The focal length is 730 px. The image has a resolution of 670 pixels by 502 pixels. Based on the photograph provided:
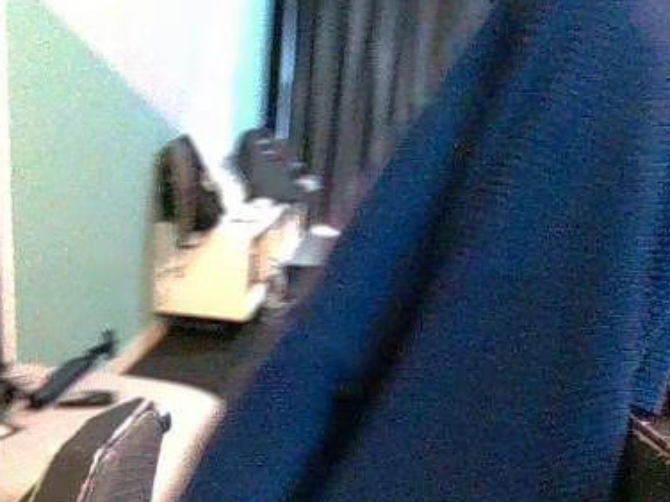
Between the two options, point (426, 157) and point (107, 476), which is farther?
point (426, 157)

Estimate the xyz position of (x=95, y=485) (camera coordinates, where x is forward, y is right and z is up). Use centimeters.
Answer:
(8.1, -2.8, -2.7)

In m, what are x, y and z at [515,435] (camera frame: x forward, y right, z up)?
(0.095, 0.024, -0.025)

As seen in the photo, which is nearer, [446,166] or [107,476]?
[107,476]

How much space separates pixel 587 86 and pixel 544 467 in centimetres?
5.2

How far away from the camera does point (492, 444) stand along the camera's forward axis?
96 mm

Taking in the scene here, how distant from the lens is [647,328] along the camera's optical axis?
104mm

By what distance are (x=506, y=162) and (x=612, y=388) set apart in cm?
3.7

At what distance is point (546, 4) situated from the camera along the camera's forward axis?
0.105 meters

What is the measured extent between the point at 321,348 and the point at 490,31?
0.176 ft

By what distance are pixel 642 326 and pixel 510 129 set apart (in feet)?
0.114

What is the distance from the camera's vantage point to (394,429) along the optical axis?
4.07 inches

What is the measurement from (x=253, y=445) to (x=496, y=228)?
1.90 inches

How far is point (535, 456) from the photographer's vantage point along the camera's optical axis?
0.306 feet

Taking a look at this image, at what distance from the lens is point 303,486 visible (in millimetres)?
106

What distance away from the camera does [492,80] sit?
0.114 meters

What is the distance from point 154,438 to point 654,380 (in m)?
0.075

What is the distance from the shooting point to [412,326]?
0.105 metres

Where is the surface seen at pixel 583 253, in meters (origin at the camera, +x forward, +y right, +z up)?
(0.102, 0.035, -0.001)

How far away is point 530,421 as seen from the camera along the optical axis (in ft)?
0.310
